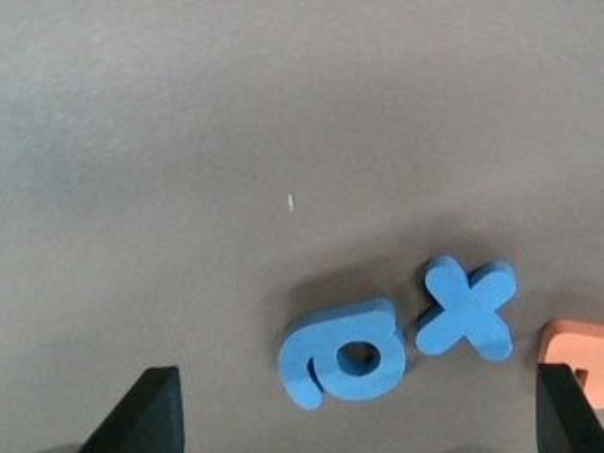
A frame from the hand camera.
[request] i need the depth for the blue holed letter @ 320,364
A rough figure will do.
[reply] roughly 168 millimetres
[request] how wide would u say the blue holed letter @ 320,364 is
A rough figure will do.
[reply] roughly 33 millimetres
